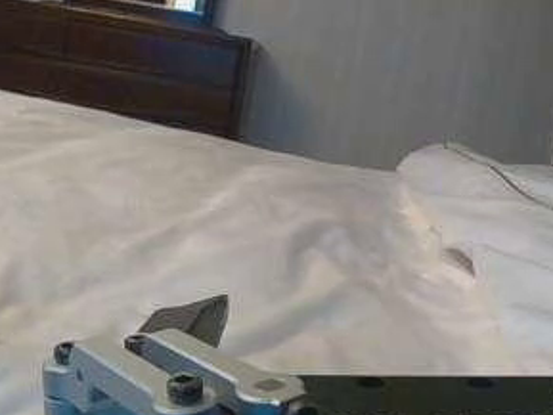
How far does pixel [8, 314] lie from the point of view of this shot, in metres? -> 0.566 metres from the camera.
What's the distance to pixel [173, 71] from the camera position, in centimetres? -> Approximately 318.9 centimetres.
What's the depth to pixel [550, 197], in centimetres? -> The camera is 95.1 centimetres from pixel [550, 197].
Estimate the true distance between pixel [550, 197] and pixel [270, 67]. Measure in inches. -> roughly 110.7 inches
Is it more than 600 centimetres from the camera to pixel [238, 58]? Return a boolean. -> False
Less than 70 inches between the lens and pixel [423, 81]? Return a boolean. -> False
